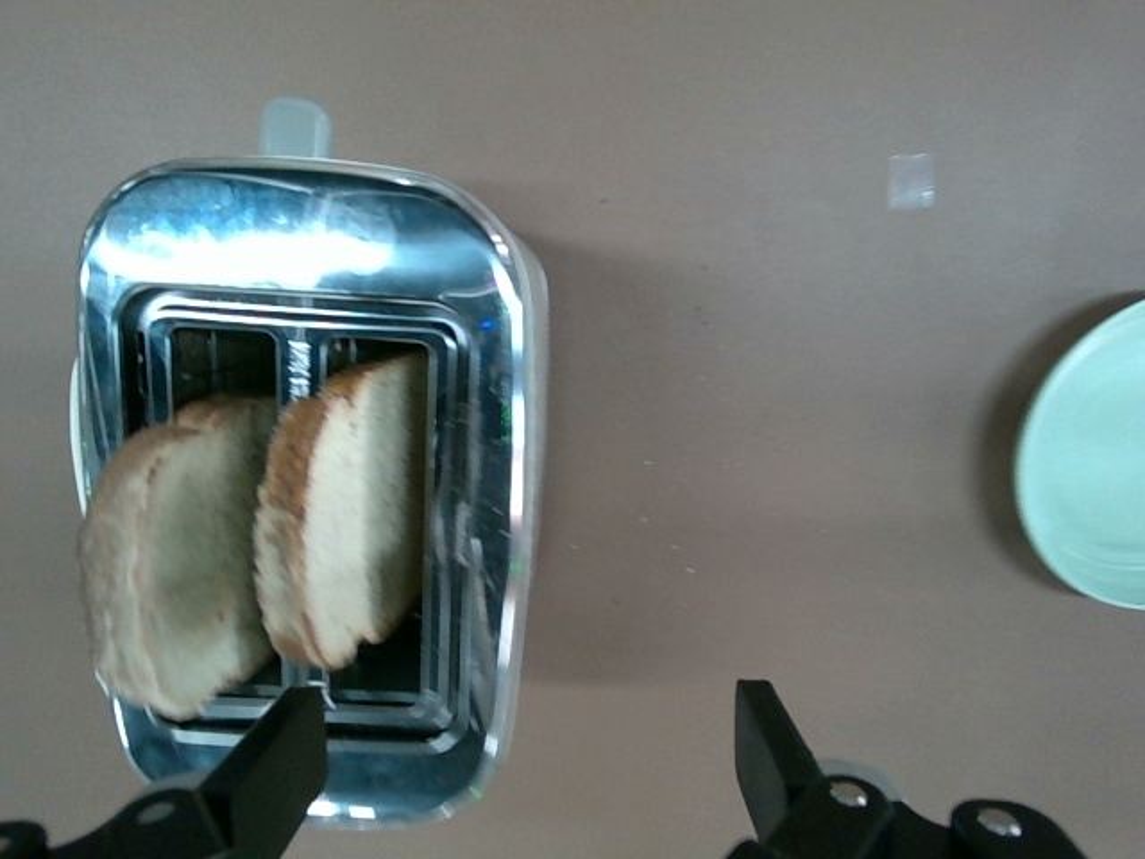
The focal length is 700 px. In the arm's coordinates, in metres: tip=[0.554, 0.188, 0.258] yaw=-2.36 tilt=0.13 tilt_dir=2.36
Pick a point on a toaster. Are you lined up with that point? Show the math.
Toaster: at (240, 276)
Spot straight below the gripper: (560, 445)
Gap right in the picture: about -0.097 m
Gap up in the picture: about 0.101 m
Picture right, in the arm's axes = (cos(yaw), sin(yaw)) = (cos(-2.36), sin(-2.36)) = (-0.710, -0.704)
Picture up, in the arm's axes = (-sin(yaw), cos(yaw)) = (0.704, -0.710)
Move = gap right * picture right + gap up * picture up = -0.097 * (-0.710, -0.704) + 0.101 * (0.704, -0.710) = (0.140, -0.003) m
New position = tip + move = (0.554, 0.188) + (0.140, -0.003) = (0.694, 0.185) m
Distance to move = sqrt(0.140^2 + (-0.003)^2) = 0.140 m
Lined up (within 0.02 m)? 0.140 >= 0.02, so no
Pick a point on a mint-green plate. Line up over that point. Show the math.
Mint-green plate: at (1079, 469)
Spot straight below the gripper: (560, 445)
Gap right in the picture: about 0.320 m
Gap up in the picture: about -0.021 m
Picture right, in the arm's axes = (cos(yaw), sin(yaw)) = (cos(-2.36), sin(-2.36)) = (-0.710, -0.704)
Picture up, in the arm's axes = (-sin(yaw), cos(yaw)) = (0.704, -0.710)
Move = gap right * picture right + gap up * picture up = 0.320 * (-0.710, -0.704) + (-0.021) * (0.704, -0.710) = (-0.242, -0.210) m
New position = tip + move = (0.554, 0.188) + (-0.242, -0.210) = (0.312, -0.022) m
Distance to move = sqrt((-0.242)^2 + (-0.210)^2) = 0.320 m
Already lined up (within 0.02 m)? 0.320 >= 0.02, so no
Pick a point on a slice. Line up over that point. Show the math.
Slice: at (176, 634)
Spot straight below the gripper: (560, 445)
Gap right in the picture: about -0.120 m
Gap up in the picture: about -0.012 m
Picture right, in the arm's axes = (cos(yaw), sin(yaw)) = (cos(-2.36), sin(-2.36)) = (-0.710, -0.704)
Picture up, in the arm's axes = (-sin(yaw), cos(yaw)) = (0.704, -0.710)
Move = gap right * picture right + gap up * picture up = -0.120 * (-0.710, -0.704) + (-0.012) * (0.704, -0.710) = (0.077, 0.093) m
New position = tip + move = (0.554, 0.188) + (0.077, 0.093) = (0.631, 0.281) m
Distance to move = sqrt(0.077^2 + 0.093^2) = 0.121 m
Already lined up (within 0.02 m)? 0.121 >= 0.02, so no
